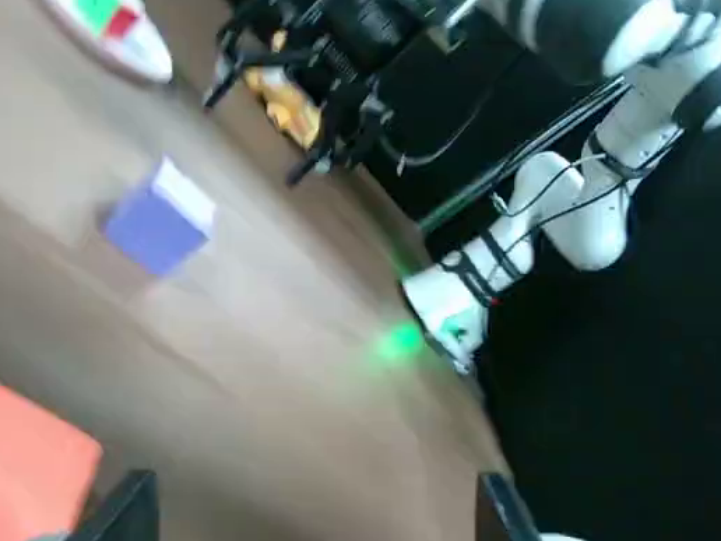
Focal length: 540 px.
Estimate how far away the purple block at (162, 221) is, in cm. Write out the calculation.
True size ~ 7.9 cm
Edges: (128, 255), (198, 188)
Size in pixels = sqrt((198 - 128)**2 + (255 - 188)**2) = 97 px
Depth = focal length * true size / size in pixels = 540 * 7.9 / 97 = 44.0 cm
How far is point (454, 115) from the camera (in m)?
1.55
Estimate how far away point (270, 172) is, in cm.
86.1
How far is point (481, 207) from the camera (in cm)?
162.6
